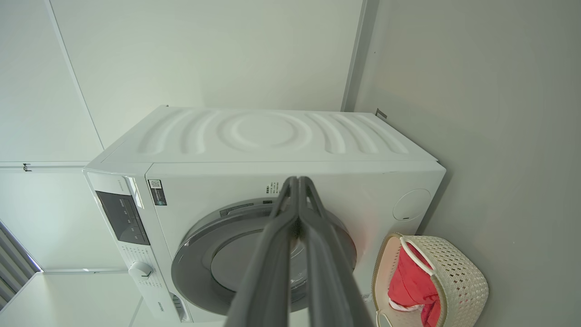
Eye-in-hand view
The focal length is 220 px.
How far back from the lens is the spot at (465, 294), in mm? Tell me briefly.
424 mm from the camera.
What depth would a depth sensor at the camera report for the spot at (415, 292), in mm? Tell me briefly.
It's about 500 mm away.
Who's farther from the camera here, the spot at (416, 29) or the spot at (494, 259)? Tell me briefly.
That would be the spot at (416, 29).
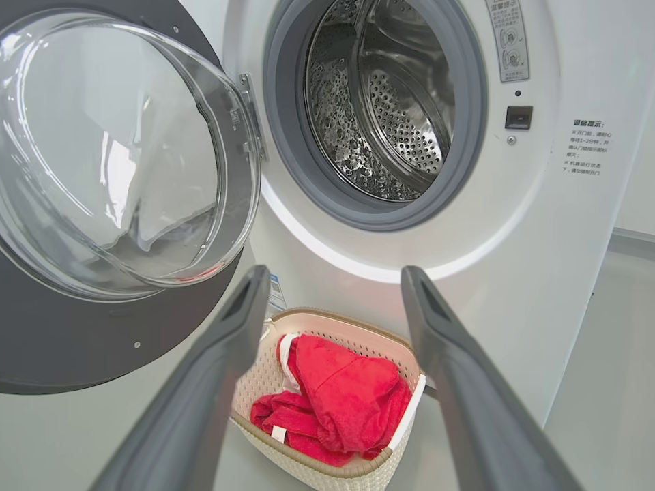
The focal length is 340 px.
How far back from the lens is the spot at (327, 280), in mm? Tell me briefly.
598 mm from the camera.
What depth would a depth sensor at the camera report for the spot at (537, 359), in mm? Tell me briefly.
It's about 402 mm away.
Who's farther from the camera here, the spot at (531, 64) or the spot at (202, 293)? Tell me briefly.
That would be the spot at (202, 293).
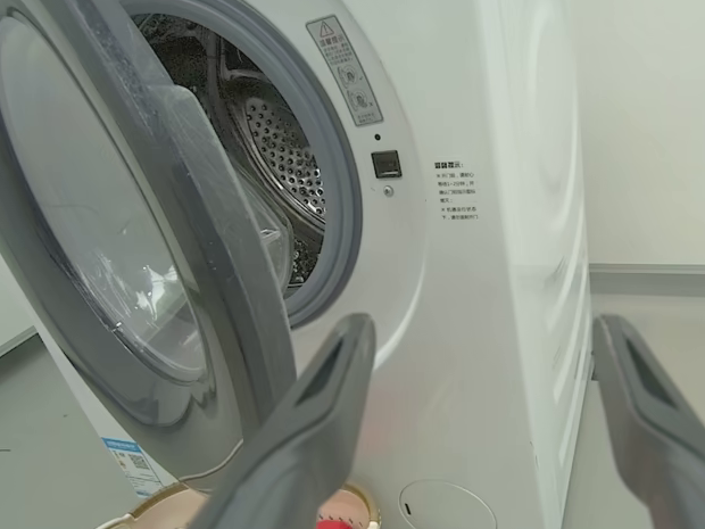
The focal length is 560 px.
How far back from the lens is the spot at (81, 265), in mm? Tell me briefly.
627 mm from the camera.
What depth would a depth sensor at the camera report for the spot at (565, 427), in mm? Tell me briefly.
It's about 624 mm away.
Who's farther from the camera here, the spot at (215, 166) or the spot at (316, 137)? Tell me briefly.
That would be the spot at (316, 137).
